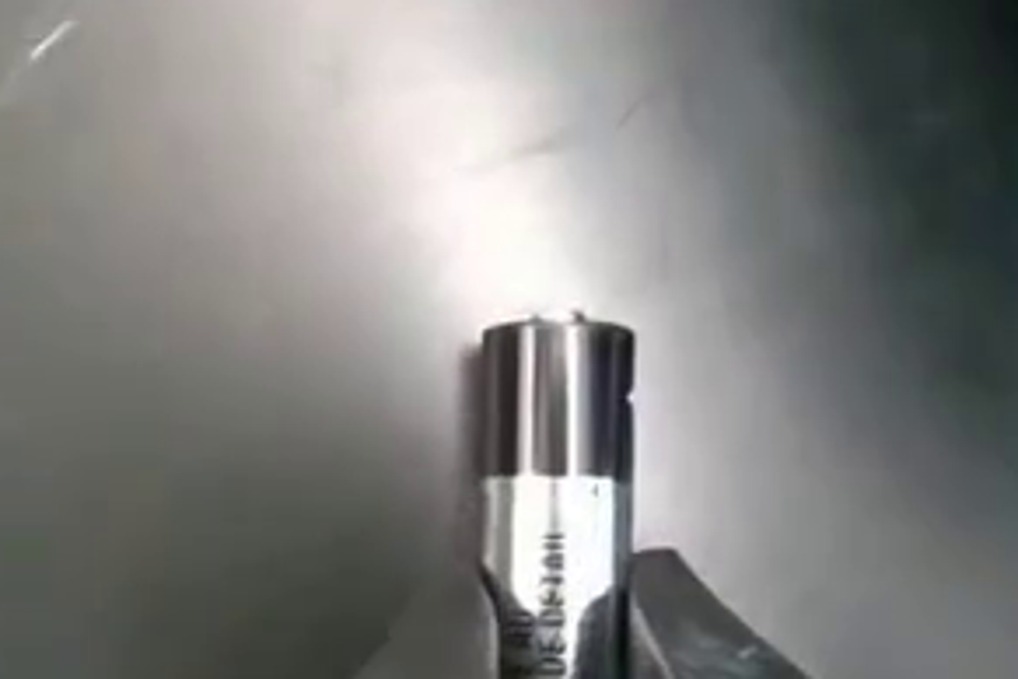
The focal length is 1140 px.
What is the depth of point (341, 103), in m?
0.103
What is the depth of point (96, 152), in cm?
10.2
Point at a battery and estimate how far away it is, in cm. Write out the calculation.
Location: (554, 358)
Endpoints: (491, 593), (624, 593)
Size in the image = 624 - 491 = 133 px
True size ≈ 1.1 cm
Distance = focal length · true size / size in the image = 1140 · 1.1 / 133 = 9.4 cm
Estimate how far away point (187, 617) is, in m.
0.101
